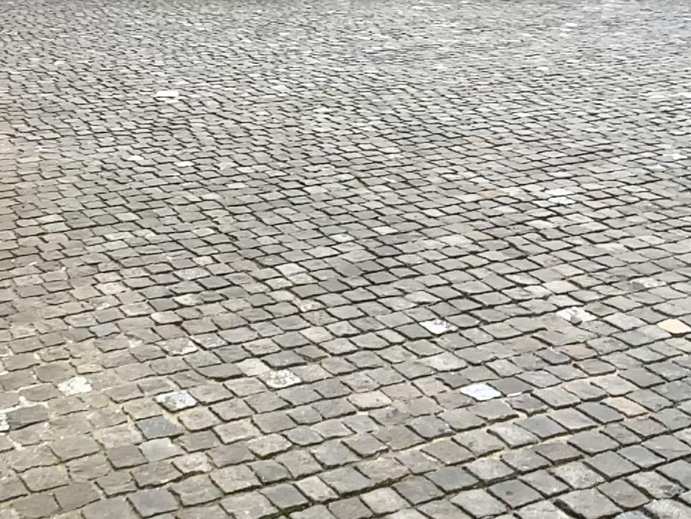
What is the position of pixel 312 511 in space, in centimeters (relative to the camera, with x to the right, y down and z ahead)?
(-8, 57, 275)

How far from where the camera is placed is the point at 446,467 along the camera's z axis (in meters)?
2.98

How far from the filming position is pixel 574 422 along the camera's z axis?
3.23 meters

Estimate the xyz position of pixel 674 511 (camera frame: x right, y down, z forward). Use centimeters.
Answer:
(73, 56, 284)

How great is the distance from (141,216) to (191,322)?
3.70ft

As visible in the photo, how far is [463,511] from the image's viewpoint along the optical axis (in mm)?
2785

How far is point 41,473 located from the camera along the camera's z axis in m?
2.87

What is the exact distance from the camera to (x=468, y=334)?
12.5 ft

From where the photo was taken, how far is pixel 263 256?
4426 mm

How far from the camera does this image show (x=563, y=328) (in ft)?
12.7

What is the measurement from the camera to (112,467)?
2.91 metres

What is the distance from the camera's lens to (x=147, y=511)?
107 inches

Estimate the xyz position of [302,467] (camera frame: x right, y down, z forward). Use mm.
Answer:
(-108, 502, 2945)
